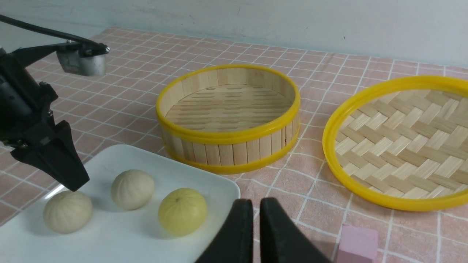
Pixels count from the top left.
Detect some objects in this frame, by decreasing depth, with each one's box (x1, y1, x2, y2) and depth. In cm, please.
round bamboo steamer basket: [156, 65, 300, 174], 53.7 cm
woven bamboo steamer lid: [323, 76, 468, 211], 46.8 cm
beige round food: [111, 169, 155, 210], 39.6 cm
white tray: [0, 145, 240, 263], 38.7 cm
beige round food: [43, 191, 93, 234], 37.3 cm
yellow-green round food: [158, 188, 207, 237], 35.8 cm
pink block: [336, 224, 378, 263], 32.2 cm

